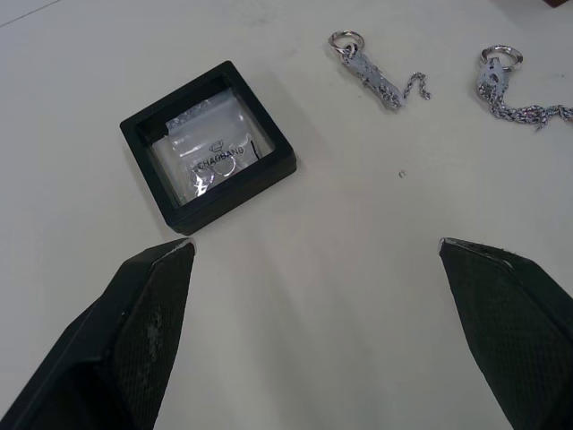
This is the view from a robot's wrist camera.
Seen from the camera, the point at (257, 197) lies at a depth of 17.9 cm.
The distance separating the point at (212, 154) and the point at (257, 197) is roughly 3.6 cm.
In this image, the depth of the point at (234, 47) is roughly 21.4 cm.
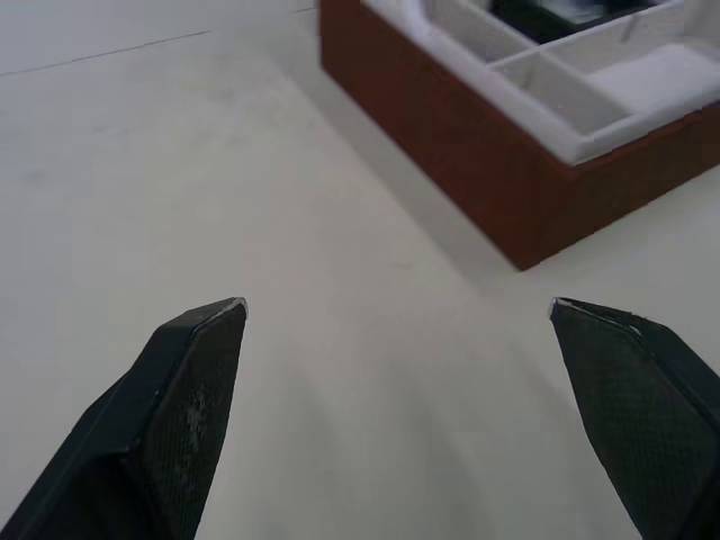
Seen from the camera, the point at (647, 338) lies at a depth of 7.1 cm.
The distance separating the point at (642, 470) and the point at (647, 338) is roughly 2.1 cm.
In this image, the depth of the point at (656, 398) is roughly 6.6 cm.
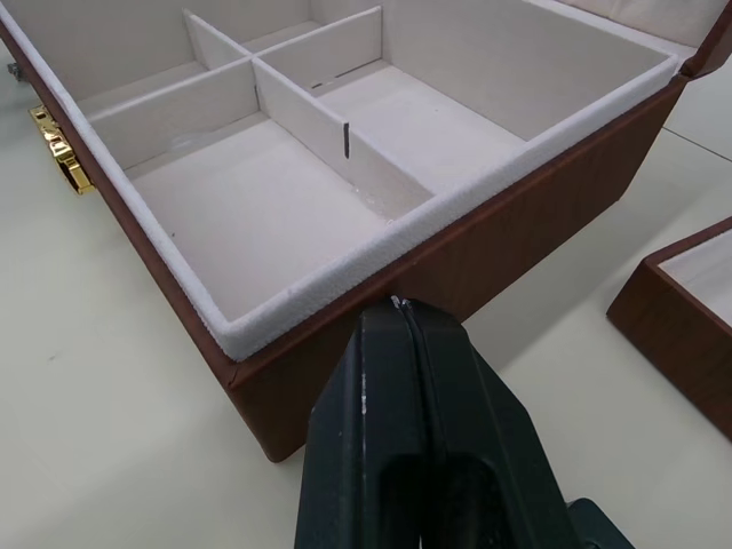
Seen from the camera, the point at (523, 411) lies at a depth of 6.5 cm.
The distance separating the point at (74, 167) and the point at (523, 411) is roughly 13.9 cm.
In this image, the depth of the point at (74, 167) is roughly 13.2 cm.
